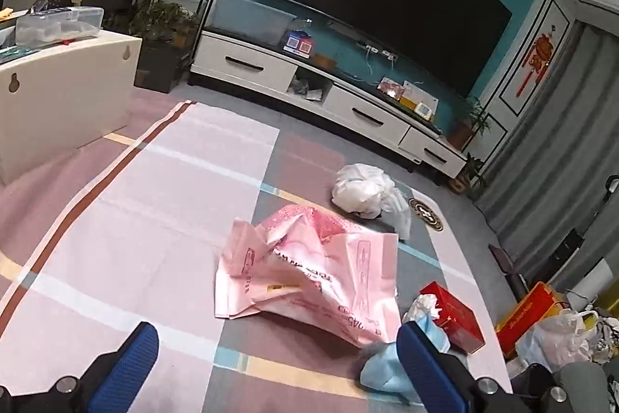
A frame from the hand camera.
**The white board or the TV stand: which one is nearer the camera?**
the white board

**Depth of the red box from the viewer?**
roughly 25.4 cm

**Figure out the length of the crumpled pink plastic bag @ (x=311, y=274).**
roughly 14.2 cm

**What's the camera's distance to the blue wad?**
roughly 18.4 cm

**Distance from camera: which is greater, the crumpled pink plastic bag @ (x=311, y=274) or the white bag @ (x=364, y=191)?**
the white bag

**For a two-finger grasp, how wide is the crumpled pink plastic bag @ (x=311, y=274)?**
roughly 8.2 cm

